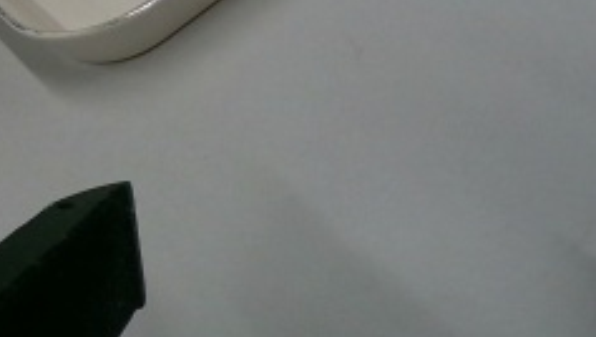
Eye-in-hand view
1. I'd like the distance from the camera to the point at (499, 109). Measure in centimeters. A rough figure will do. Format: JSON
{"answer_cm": 13}
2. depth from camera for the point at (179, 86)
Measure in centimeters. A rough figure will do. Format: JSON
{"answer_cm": 16}
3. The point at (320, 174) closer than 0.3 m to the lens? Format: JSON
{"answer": true}
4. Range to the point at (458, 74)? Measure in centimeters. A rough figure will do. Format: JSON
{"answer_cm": 14}
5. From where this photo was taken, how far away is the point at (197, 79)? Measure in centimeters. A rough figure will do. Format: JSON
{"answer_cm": 16}
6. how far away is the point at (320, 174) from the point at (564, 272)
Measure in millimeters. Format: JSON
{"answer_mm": 60}
